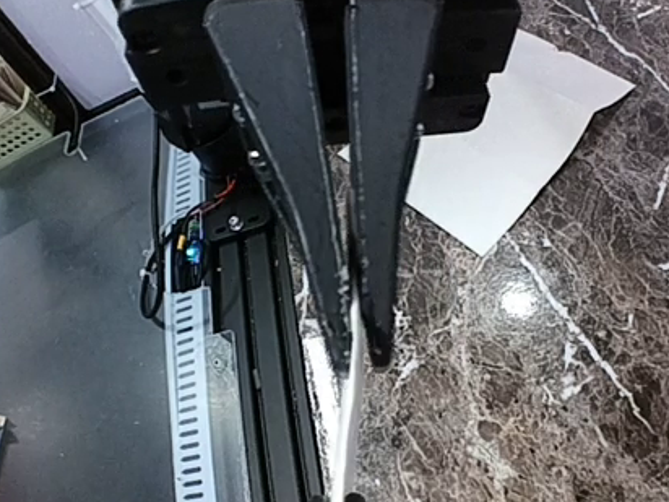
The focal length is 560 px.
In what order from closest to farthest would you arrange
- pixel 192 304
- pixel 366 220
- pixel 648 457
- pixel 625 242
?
pixel 366 220
pixel 648 457
pixel 625 242
pixel 192 304

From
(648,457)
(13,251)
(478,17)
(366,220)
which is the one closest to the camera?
(366,220)

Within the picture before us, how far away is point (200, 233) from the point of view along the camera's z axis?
1.789 feet

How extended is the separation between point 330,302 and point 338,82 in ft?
0.229

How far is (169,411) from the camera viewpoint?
45.9 cm

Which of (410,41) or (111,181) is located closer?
(410,41)

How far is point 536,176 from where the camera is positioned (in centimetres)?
46.1

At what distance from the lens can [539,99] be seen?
1.611ft

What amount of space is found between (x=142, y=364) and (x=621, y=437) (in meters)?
0.410

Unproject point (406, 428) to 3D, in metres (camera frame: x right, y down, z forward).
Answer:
(0.053, 0.131, 0.397)

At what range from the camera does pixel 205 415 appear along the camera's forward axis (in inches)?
17.64

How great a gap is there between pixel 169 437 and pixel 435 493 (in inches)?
8.98

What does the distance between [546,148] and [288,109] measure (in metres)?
0.418

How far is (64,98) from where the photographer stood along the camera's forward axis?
69.4cm

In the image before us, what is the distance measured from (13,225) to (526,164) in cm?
63.8

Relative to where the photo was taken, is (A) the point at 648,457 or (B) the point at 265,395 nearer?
(A) the point at 648,457

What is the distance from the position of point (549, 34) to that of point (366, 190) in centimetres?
54.5

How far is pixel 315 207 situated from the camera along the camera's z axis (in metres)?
0.104

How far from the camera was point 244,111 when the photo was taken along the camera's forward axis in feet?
0.351

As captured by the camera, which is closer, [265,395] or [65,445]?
[265,395]

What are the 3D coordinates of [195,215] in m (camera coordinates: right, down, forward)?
(-0.142, -0.036, 0.558)

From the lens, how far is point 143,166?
2.078ft

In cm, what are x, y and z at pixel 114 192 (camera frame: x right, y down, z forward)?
(-26.3, -6.9, 62.8)
